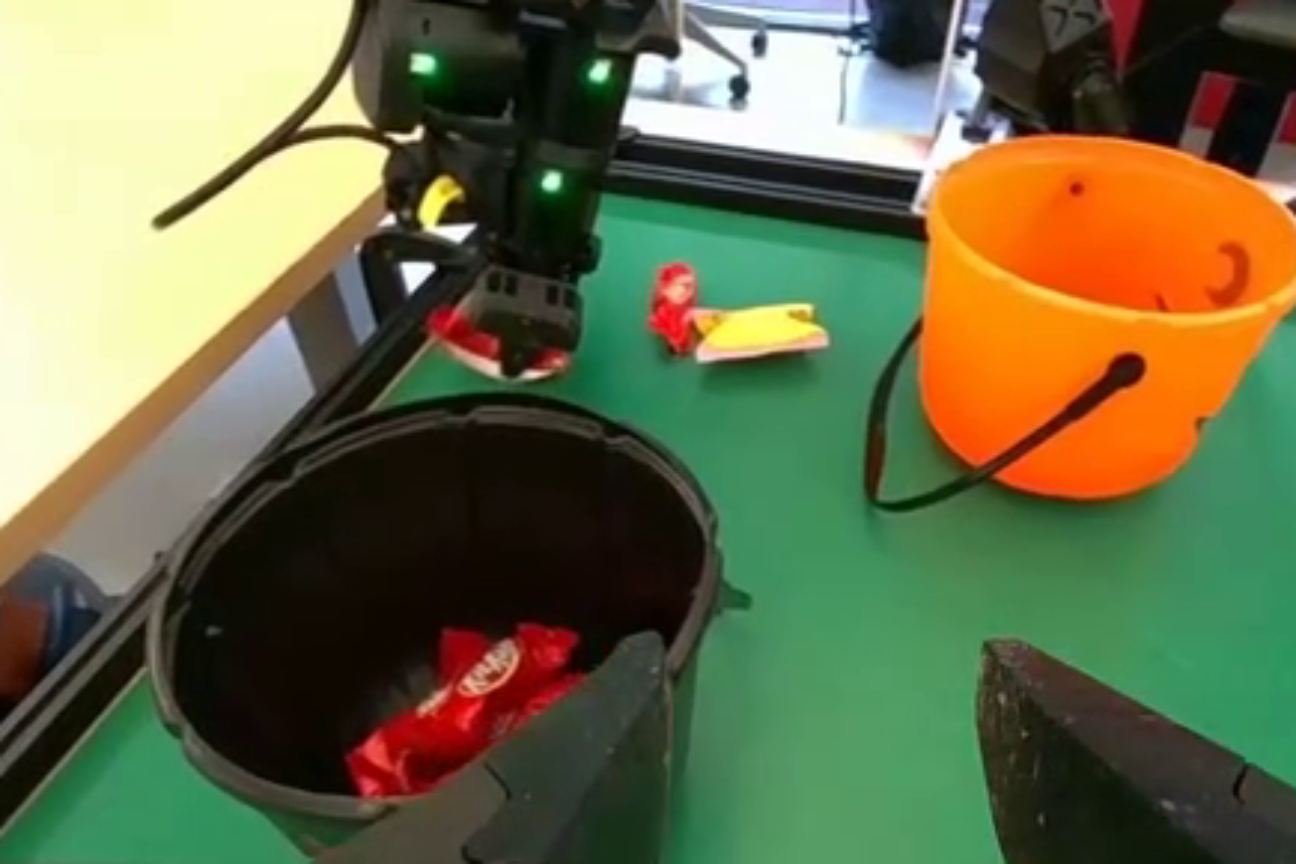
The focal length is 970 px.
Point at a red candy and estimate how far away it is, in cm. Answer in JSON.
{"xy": [502, 677], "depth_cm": 39.6}
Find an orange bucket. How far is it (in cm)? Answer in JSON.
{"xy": [1118, 257], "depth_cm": 55.0}
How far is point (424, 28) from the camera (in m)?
0.409
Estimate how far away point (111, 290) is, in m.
0.626
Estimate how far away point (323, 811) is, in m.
0.247
